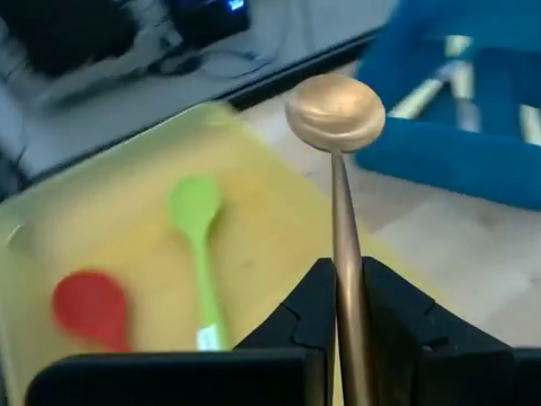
2 centimetres of clearance, enough for the red spoon at (90, 298)? True or false?
false
How far is the green spoon at (195, 202) from the yellow tray at (87, 220) (centimetres)? Leave out the unit.
9.4
